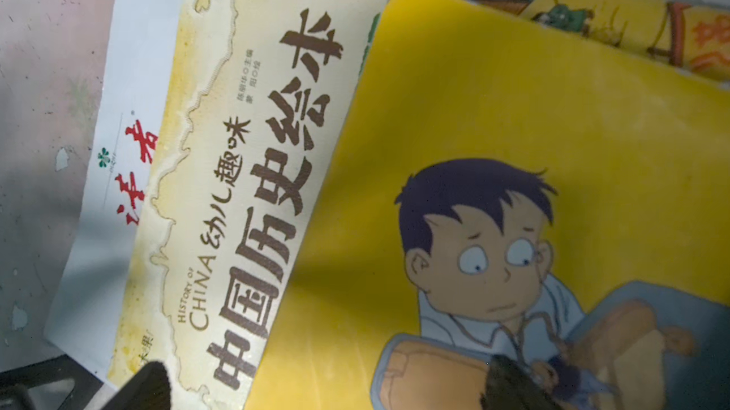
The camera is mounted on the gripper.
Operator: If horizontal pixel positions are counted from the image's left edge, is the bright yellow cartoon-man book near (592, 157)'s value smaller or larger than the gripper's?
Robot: Larger
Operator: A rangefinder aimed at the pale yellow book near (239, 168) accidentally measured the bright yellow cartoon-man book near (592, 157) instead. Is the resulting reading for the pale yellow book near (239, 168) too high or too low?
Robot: Too low
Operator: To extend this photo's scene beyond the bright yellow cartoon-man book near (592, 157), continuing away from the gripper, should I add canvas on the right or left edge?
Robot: Right
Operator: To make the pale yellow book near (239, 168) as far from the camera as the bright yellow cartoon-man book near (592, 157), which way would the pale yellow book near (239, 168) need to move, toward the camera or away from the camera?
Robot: Toward the camera
